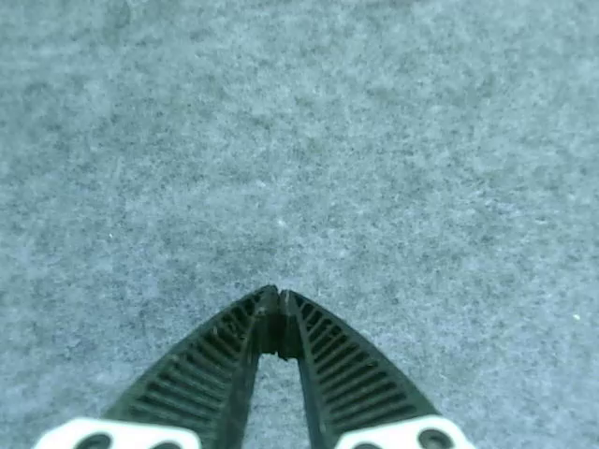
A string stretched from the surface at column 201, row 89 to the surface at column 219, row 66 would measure 1 cm.
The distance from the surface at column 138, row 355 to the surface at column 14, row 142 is 9 cm.
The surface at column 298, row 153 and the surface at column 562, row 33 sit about 11 cm from each other.
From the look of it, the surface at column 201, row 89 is 16 cm from the camera.
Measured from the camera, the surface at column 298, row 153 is 15 cm away.
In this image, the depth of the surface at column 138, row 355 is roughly 14 cm.
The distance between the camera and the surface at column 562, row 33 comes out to 16 cm.
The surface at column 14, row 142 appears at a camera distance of 16 cm.
